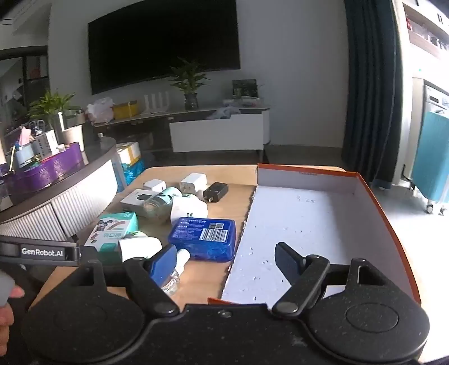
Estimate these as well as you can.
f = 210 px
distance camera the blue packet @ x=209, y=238 0.255 meters.
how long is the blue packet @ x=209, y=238 0.085 meters.
